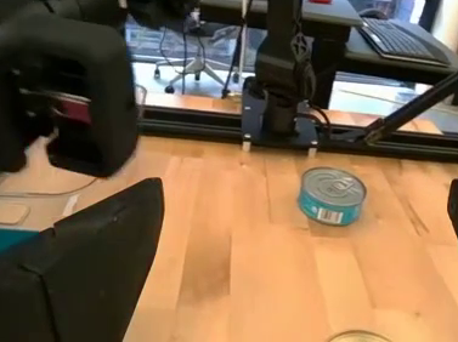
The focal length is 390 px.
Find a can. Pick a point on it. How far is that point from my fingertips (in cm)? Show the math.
Where the fingertips would meet: at (302, 195), depth ≈ 11.0 cm
Can: at (331, 198), depth ≈ 50.2 cm
Ahead = object depth - fingertip depth = 50.2 - 11.0 = 39.2 cm
Right of the fingertips ≈ 7.3 cm
Down from the fingertips ≈ 7.2 cm
Straight-line distance = sqrt(ahead^2 + right^2 + down^2) = sqrt(39.2^2 + 7.3^2 + 7.2^2) = 40.5 cm
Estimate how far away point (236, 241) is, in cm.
45.2
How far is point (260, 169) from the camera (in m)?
0.601
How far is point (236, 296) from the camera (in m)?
0.384
